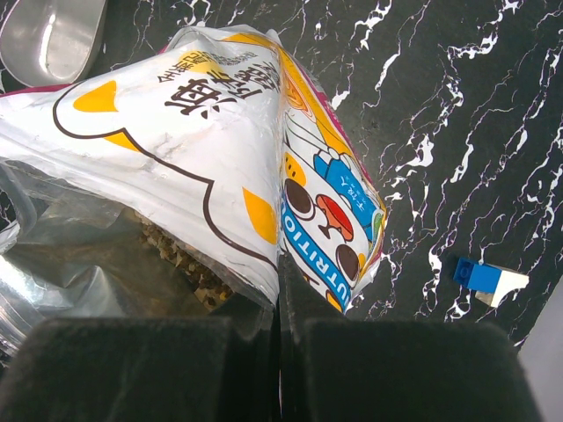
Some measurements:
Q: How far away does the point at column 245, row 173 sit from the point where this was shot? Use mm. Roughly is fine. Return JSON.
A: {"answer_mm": 125}
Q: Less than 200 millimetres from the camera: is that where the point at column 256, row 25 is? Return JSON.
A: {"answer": false}
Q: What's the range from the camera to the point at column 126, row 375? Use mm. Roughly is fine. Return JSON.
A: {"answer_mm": 30}
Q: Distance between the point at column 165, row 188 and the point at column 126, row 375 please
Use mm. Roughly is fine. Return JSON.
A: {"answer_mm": 88}
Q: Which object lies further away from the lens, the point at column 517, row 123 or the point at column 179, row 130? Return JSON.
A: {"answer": "point at column 517, row 123"}
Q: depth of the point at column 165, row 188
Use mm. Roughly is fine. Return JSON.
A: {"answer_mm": 112}
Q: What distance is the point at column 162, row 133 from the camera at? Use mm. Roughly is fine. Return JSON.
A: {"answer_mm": 128}
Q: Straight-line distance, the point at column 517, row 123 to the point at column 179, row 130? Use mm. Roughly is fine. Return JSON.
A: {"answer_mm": 457}
